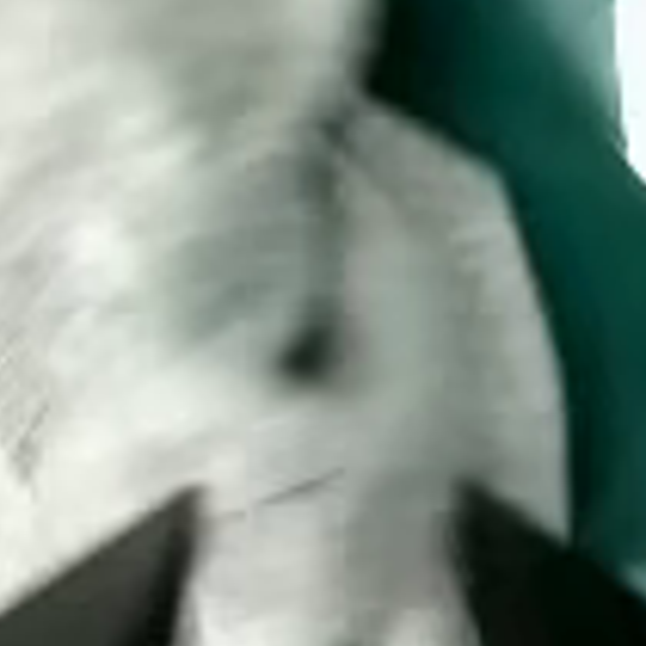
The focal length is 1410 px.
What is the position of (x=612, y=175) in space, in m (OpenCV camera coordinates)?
(0.042, -0.022, 0.209)

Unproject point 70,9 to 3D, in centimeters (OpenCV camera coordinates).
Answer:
(-3.3, -4.2, 18.5)

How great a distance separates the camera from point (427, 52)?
0.720ft

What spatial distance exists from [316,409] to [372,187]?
0.106 feet

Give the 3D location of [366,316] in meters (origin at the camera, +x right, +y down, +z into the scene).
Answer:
(0.006, -0.001, 0.190)

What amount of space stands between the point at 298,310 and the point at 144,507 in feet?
0.12

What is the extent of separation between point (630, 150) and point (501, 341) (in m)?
0.04

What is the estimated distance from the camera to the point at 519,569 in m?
0.17

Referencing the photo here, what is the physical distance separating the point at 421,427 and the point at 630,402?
1.52 inches

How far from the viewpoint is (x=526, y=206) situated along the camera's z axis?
216 millimetres

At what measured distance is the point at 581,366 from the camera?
212mm

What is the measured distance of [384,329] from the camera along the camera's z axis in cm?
19.0

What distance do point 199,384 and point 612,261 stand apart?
0.07 meters

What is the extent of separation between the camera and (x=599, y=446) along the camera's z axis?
0.706 feet

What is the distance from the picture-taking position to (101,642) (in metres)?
0.15

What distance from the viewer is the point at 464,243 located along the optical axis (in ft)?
0.65

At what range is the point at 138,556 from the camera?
0.553ft

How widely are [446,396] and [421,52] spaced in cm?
5.9
